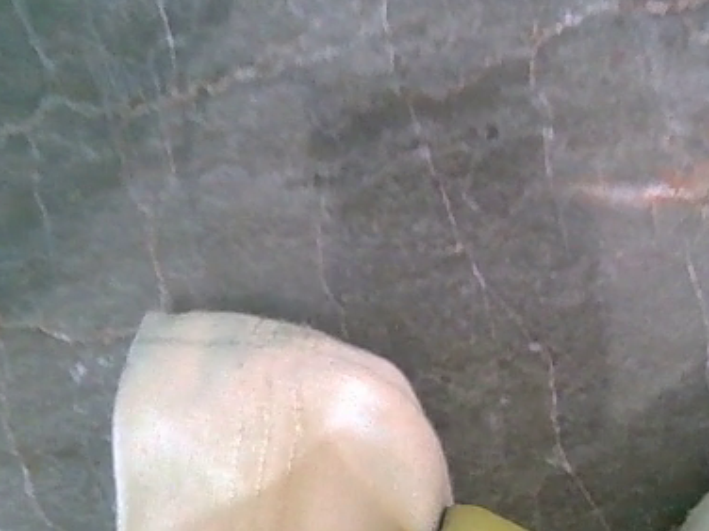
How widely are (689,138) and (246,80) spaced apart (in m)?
0.057

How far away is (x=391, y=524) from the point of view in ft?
0.302

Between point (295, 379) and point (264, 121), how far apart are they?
0.108 feet

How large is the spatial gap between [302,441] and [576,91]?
56mm

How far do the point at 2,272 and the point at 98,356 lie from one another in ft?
0.054

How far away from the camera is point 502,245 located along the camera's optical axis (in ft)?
0.312

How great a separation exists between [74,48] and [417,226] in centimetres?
4.8

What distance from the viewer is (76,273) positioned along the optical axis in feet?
0.329

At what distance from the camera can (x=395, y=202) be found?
0.313 feet

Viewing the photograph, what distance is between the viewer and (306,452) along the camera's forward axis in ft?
0.311

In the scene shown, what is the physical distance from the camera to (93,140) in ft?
0.321

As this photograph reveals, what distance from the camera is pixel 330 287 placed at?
0.098 metres

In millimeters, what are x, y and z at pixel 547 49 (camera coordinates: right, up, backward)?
(24, 27, -91)

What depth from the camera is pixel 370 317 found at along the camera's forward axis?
98mm

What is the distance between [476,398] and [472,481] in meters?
0.012

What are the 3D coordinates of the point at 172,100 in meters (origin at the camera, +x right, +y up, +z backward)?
(-0.023, 0.021, -0.096)

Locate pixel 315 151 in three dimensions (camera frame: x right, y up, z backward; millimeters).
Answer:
(-5, 14, -95)

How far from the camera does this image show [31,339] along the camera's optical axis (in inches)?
4.03
